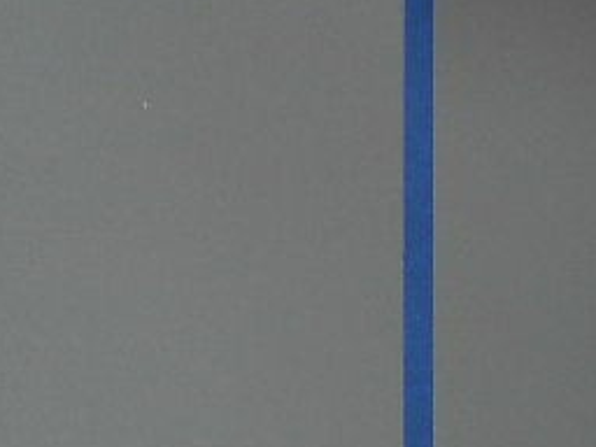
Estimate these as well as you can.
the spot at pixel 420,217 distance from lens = 36.7 centimeters
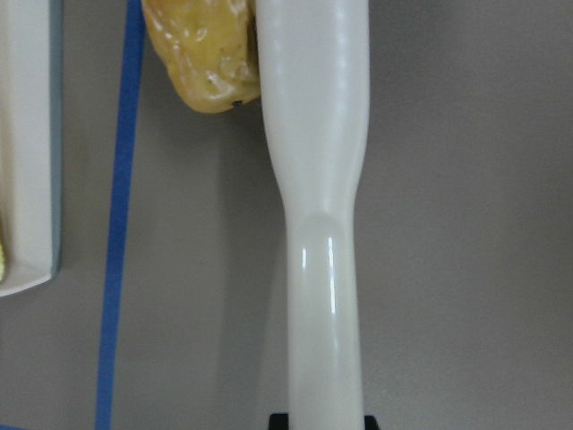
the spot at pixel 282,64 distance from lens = 13.3 centimeters
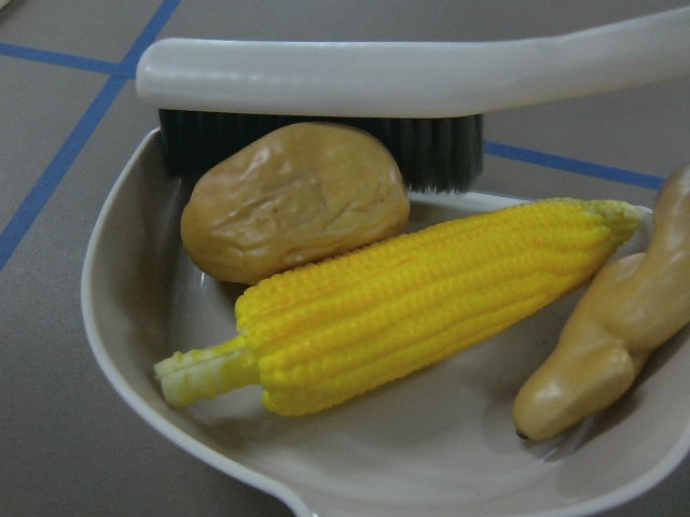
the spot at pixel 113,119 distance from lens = 27.1 centimeters
